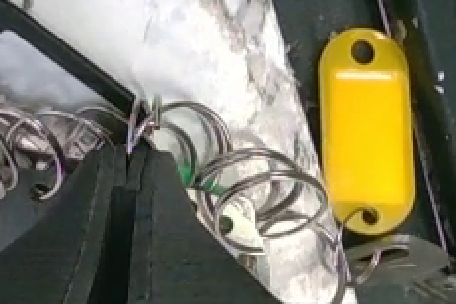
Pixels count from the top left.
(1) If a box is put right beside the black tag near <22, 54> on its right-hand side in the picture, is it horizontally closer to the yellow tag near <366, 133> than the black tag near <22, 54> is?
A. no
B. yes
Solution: B
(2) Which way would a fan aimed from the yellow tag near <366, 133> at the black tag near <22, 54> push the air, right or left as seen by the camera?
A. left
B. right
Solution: A
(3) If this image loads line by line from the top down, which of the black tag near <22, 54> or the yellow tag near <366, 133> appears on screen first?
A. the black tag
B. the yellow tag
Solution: A
